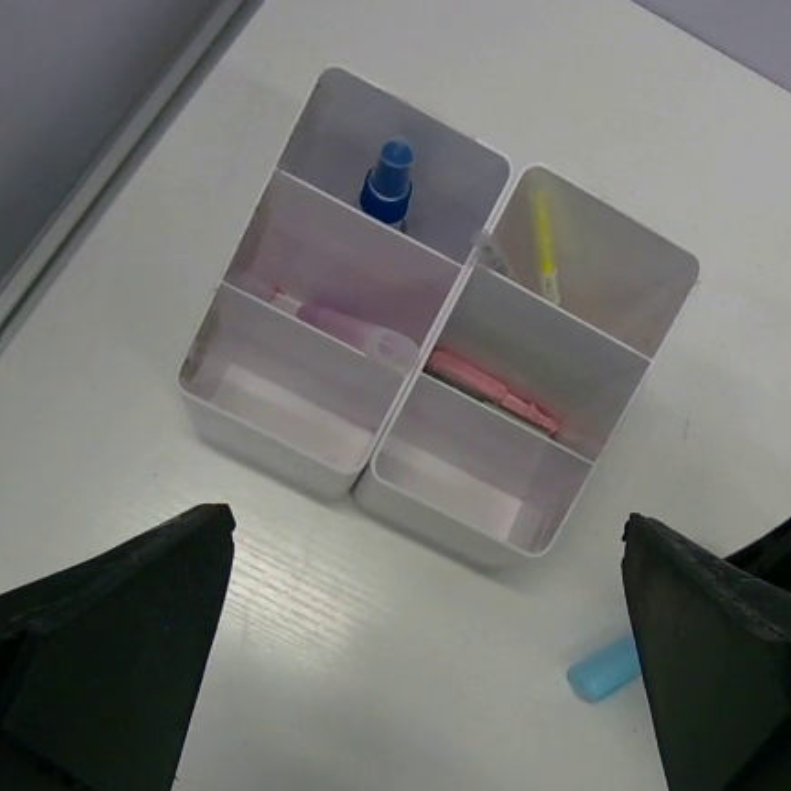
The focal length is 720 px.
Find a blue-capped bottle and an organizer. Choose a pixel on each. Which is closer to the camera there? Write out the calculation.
Blue-capped bottle: at (385, 196), depth ≈ 32.4 cm
Organizer: at (282, 394), depth ≈ 39.9 cm
Compare the depths: 32.4 < 39.9
Answer: blue-capped bottle
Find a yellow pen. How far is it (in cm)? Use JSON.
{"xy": [544, 229], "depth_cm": 33.6}
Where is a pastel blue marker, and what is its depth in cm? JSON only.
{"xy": [608, 669], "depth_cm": 38.5}
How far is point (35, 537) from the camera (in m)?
0.35
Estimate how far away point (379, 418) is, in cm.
37.8
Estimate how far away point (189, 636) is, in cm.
12.8
